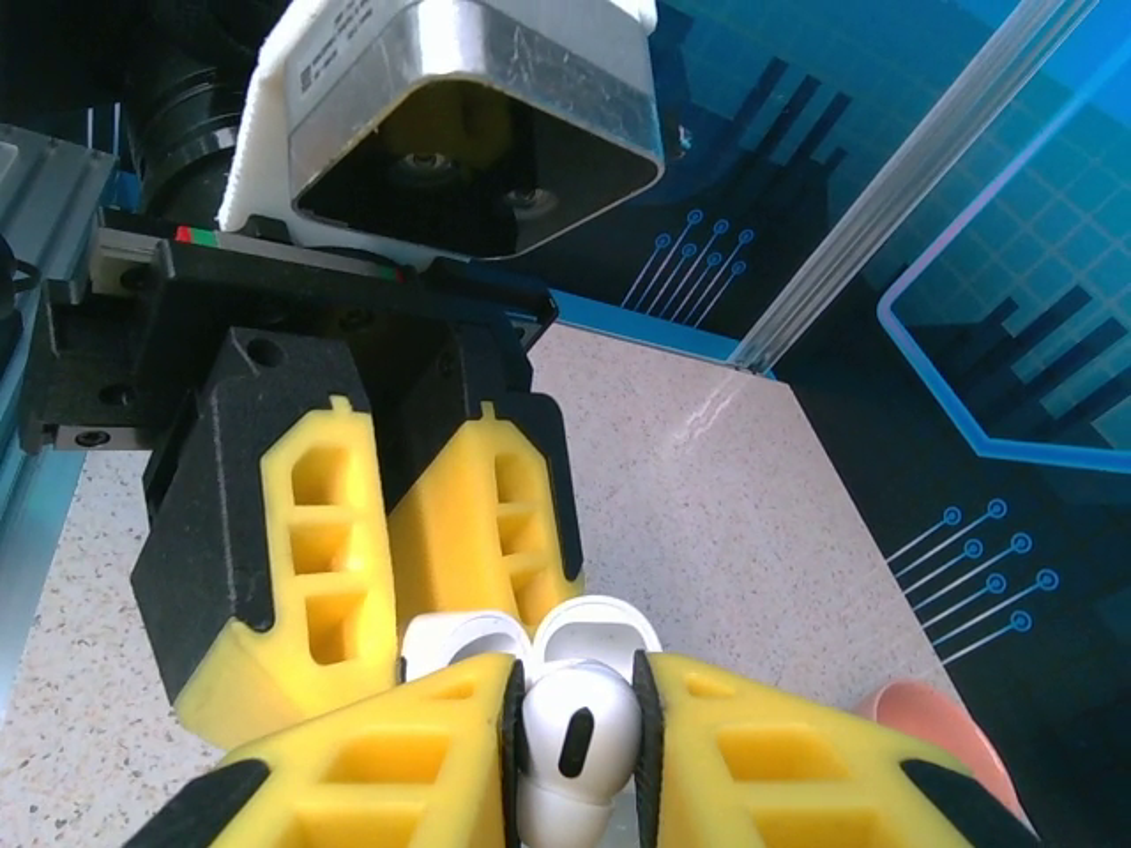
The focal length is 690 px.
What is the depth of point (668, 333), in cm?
85.8
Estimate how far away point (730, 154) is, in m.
0.714
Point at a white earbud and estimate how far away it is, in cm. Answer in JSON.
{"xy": [578, 707], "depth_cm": 7.9}
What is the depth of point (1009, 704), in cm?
59.5
